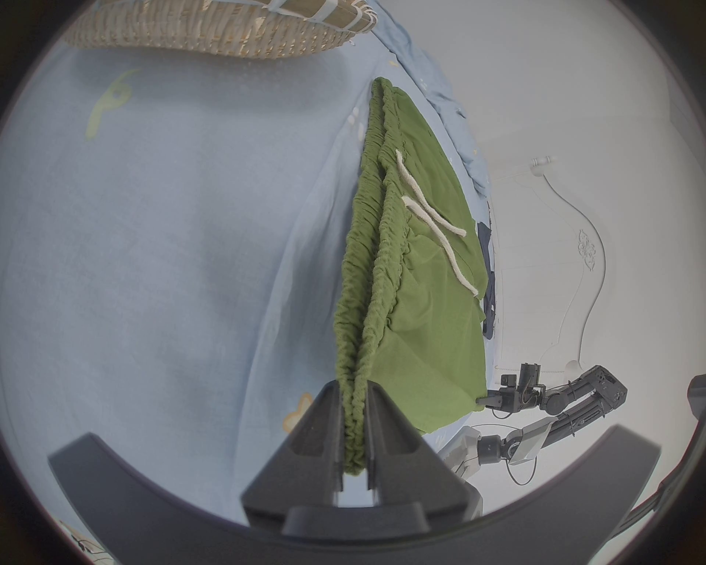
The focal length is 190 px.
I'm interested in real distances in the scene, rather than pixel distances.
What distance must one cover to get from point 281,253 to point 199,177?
0.057 m

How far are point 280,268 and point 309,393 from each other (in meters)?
0.075

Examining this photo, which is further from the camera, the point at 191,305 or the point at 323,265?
the point at 323,265

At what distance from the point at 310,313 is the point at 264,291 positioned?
0.030 metres

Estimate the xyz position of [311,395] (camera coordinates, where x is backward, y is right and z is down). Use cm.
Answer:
(-10.4, -2.5, 6.8)

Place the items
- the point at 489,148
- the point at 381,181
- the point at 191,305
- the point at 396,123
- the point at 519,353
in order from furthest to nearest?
the point at 489,148 → the point at 519,353 → the point at 396,123 → the point at 381,181 → the point at 191,305

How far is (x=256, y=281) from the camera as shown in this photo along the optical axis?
8.8cm

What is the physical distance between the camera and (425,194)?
0.191m

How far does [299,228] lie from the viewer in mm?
107

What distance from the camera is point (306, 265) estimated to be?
4.30 inches

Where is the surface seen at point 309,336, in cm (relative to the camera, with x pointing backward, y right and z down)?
(-10.7, -2.5, 3.1)

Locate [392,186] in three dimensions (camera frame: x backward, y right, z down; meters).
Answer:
(-0.136, 0.031, -0.074)

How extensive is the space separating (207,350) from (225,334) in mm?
11

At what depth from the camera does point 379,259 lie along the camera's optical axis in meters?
0.110

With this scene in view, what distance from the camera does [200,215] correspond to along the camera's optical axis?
0.228 ft

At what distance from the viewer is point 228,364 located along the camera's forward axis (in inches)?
2.94

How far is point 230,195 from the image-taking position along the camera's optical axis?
0.260 feet

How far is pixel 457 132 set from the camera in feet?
1.713

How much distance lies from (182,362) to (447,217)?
0.284 meters

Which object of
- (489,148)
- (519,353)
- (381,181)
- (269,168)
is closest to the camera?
(269,168)

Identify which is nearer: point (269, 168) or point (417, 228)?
point (269, 168)

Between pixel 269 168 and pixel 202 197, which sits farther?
pixel 269 168

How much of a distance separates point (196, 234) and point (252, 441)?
0.106 meters
